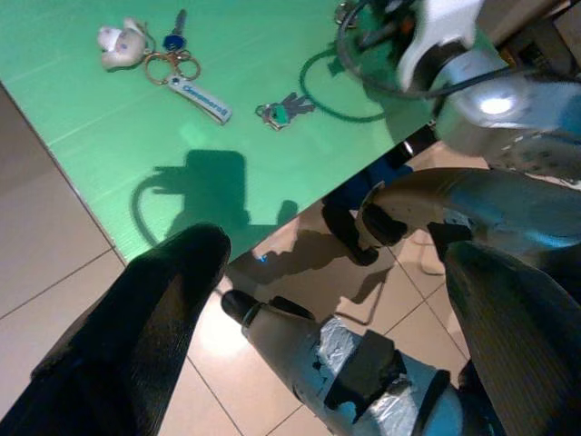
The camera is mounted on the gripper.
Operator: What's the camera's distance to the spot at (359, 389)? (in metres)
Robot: 0.286 metres
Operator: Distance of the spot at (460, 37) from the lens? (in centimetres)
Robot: 26.8 centimetres
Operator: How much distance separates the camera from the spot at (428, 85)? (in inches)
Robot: 11.4 inches
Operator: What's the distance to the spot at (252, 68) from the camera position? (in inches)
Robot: 13.7 inches
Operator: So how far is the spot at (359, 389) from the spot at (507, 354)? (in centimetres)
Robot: 23.9 centimetres
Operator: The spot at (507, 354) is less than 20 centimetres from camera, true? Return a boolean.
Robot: true
